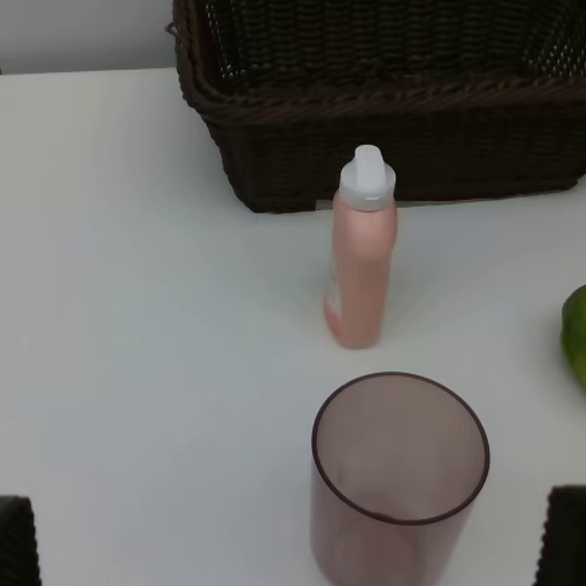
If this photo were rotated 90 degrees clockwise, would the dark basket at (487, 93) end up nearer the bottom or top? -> bottom
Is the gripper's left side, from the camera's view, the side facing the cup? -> no
